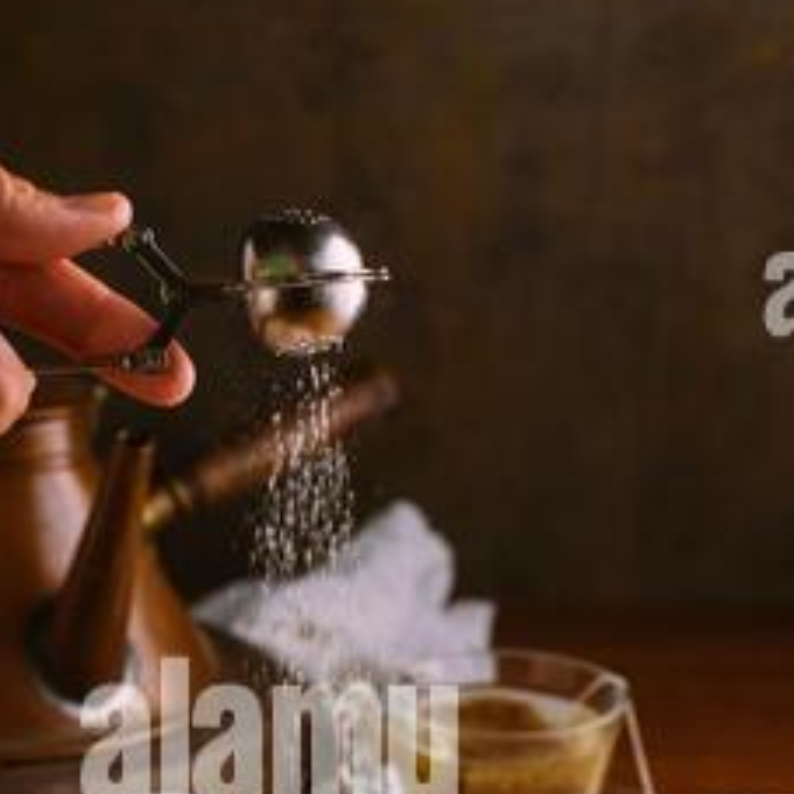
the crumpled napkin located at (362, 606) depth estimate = 132 cm
